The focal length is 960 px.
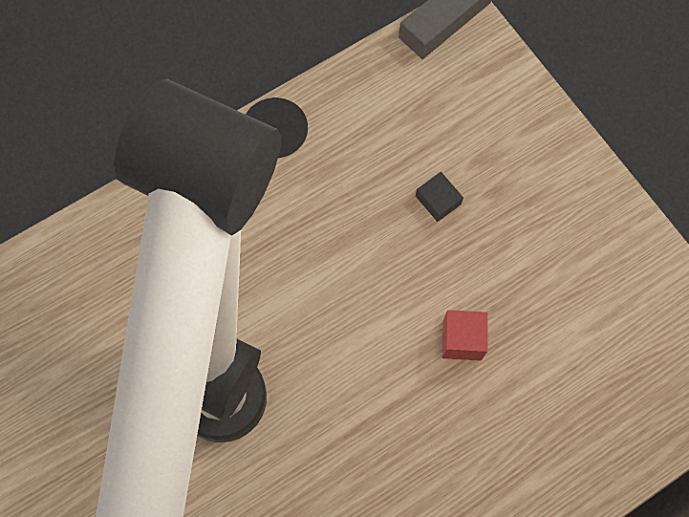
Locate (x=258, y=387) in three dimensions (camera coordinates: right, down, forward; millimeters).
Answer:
(-110, 165, 1220)

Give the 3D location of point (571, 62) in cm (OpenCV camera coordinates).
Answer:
(52.5, -45.2, 221.3)

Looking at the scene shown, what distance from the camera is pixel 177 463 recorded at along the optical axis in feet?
2.396

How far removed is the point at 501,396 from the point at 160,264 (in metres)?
0.669

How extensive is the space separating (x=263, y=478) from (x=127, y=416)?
1.724ft

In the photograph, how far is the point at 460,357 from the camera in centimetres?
126.3

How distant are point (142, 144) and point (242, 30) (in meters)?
1.597

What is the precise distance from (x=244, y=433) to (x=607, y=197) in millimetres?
602

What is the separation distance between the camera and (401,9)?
2253 millimetres

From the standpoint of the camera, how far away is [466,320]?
123.5 centimetres

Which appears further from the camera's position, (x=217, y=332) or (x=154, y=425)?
(x=217, y=332)

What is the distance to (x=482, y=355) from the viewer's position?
1.241 m

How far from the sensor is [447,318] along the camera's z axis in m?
1.235

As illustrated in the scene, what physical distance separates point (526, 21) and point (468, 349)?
125.4cm

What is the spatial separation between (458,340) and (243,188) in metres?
0.586

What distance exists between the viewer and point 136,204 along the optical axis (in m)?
1.336

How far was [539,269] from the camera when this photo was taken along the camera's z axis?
1.314 m

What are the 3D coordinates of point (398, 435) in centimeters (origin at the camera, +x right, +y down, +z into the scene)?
(7.1, 22.9, 123.8)

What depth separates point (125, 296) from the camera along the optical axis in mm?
1293

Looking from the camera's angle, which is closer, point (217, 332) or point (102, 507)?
point (102, 507)
